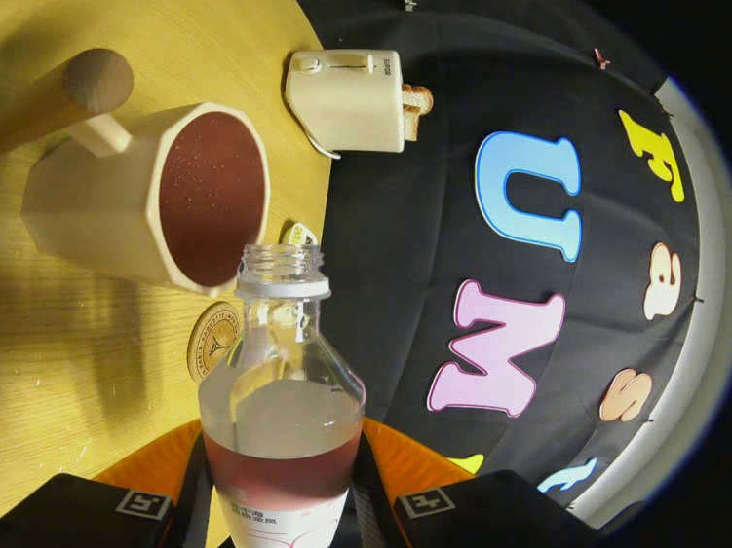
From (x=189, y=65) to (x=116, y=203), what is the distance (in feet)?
0.77

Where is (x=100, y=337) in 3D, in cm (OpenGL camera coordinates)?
(-16.0, -4.5, -14.3)

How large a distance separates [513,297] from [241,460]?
2.332 feet

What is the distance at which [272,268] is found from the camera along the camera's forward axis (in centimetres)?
9.6

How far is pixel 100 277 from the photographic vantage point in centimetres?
14.4

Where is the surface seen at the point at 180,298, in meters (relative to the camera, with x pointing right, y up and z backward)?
(-0.147, -0.022, -0.225)

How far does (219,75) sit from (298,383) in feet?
1.04

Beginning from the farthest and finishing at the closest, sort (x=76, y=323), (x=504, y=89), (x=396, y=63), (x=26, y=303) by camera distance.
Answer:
(x=504, y=89), (x=396, y=63), (x=76, y=323), (x=26, y=303)

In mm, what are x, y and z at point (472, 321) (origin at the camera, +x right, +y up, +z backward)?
(244, -118, -689)

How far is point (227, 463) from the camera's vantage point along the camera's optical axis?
82 millimetres

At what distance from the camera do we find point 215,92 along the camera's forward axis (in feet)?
0.76

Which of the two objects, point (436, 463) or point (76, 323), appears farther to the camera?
point (76, 323)

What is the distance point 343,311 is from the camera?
0.70 m

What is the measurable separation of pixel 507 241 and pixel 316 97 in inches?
20.73

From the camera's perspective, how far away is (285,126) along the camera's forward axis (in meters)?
0.41

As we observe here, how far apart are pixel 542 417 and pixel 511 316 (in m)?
0.36

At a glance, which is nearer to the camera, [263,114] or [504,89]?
[263,114]

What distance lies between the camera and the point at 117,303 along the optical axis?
0.520 ft

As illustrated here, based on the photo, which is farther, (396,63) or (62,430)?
(396,63)

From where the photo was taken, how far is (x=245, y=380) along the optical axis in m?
0.09

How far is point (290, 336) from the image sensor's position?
0.321 ft

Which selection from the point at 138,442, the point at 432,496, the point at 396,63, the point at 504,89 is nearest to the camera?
the point at 432,496

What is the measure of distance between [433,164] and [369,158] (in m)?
0.14
